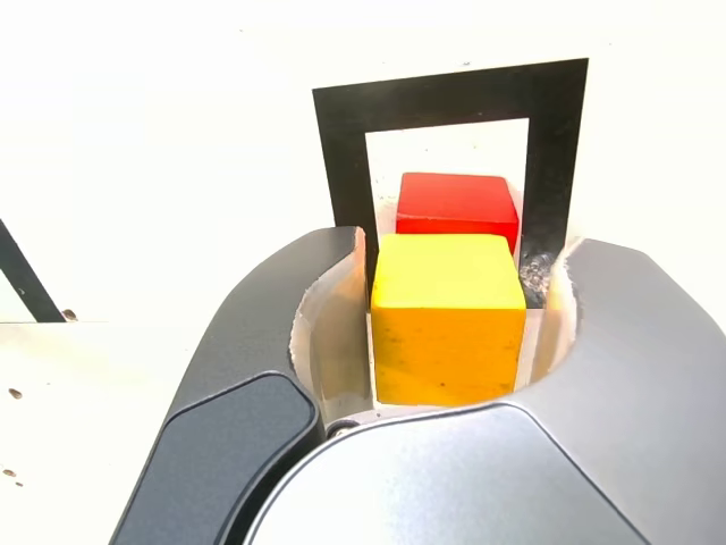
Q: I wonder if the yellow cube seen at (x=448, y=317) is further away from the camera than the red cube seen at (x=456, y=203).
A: no
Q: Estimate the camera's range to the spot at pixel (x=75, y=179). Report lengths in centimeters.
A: 20.2
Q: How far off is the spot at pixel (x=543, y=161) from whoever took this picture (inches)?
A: 6.7
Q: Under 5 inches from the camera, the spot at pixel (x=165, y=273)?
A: no
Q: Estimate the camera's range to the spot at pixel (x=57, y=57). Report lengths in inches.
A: 6.8
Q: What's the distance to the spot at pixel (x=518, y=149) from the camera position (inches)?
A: 6.6
